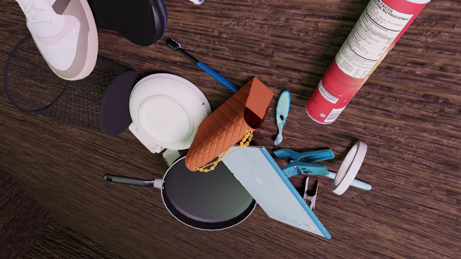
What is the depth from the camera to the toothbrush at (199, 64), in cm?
58.5
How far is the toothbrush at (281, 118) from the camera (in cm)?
58.4
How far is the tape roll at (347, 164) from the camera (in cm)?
52.8
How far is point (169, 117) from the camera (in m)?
0.664
